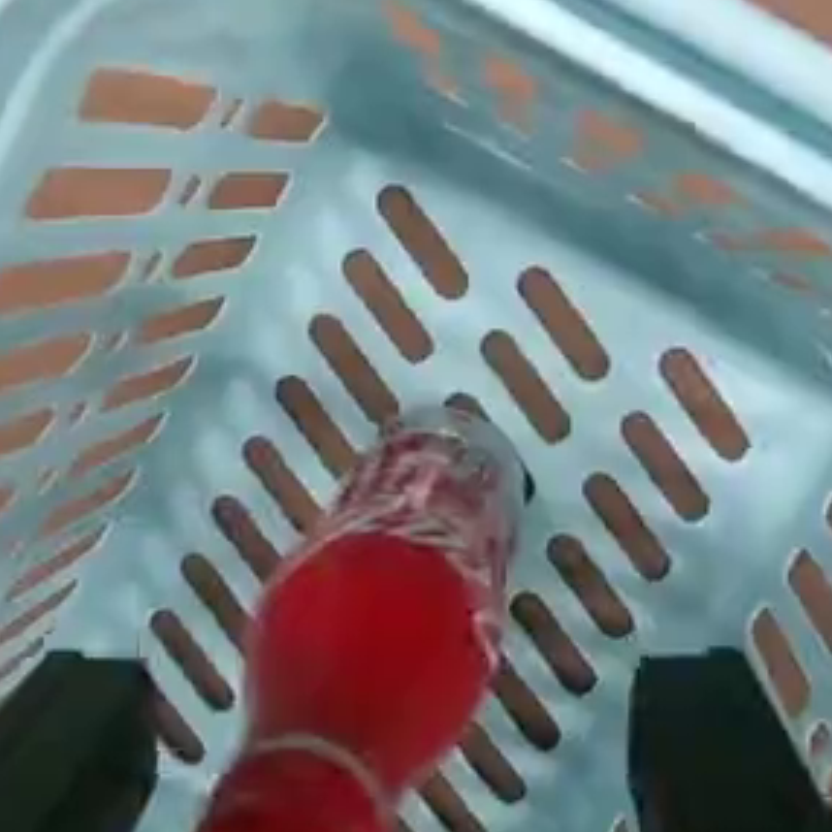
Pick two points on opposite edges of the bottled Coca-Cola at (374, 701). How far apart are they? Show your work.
True size: about 4.6 cm
Edge pixels: (247, 631), (456, 746)
Size in the image = sqrt((456 - 247)^2 + (746 - 631)^2) = 239 px
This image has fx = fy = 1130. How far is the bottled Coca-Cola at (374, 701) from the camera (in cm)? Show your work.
Distance = focal length * true size / size in the image = 1130 * 4.6 / 239 = 21.7 cm
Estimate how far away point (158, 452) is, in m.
0.343
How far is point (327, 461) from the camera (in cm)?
34.4
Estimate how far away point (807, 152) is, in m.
0.143
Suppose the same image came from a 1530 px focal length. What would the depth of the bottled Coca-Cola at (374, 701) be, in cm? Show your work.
Distance = focal length * true size / size in the image = 1530 * 4.6 / 239 = 29.4 cm
